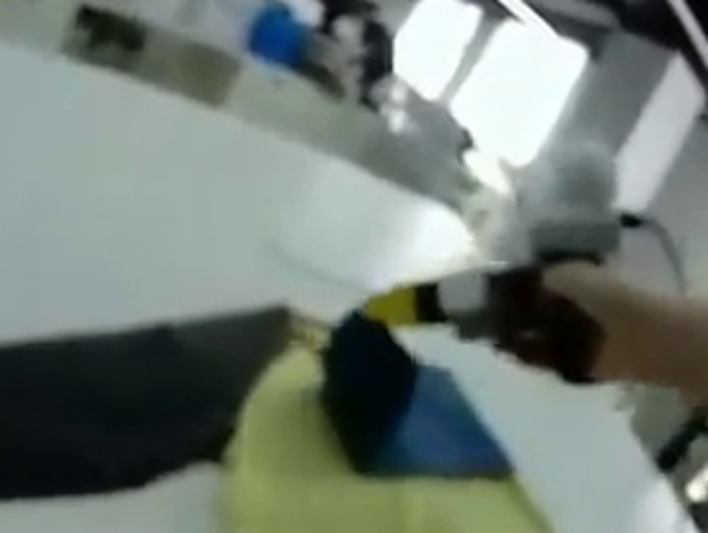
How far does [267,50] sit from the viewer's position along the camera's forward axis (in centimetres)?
249.2

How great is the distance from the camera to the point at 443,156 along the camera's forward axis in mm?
2540

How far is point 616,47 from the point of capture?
436.7 centimetres

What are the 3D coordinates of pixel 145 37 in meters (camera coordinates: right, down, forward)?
(-1.725, -2.098, 4.386)

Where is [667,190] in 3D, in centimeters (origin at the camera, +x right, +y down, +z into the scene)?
(314.6, -80.7, 476.3)

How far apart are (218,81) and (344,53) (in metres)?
2.32

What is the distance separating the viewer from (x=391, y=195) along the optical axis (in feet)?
4.14

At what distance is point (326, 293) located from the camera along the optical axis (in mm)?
633

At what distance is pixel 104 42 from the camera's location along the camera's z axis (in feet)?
14.12

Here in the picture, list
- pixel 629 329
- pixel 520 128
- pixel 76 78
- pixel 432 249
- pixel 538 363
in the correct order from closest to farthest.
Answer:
pixel 629 329 → pixel 538 363 → pixel 76 78 → pixel 432 249 → pixel 520 128

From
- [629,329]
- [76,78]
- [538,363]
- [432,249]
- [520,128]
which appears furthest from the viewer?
[520,128]

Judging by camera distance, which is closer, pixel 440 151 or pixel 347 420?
pixel 347 420

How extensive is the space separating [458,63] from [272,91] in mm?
5672

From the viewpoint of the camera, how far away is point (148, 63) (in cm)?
444.5

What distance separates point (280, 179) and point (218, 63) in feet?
6.80

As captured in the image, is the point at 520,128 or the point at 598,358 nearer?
the point at 598,358

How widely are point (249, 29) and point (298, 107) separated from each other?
440mm

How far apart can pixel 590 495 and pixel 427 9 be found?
8.70 m

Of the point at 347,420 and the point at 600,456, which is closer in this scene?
the point at 347,420

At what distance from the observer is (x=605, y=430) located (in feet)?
2.75

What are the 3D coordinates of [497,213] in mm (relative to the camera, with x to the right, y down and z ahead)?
(899, -335, 3341)

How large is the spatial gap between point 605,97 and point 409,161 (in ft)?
9.34

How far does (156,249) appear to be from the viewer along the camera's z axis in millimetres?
502
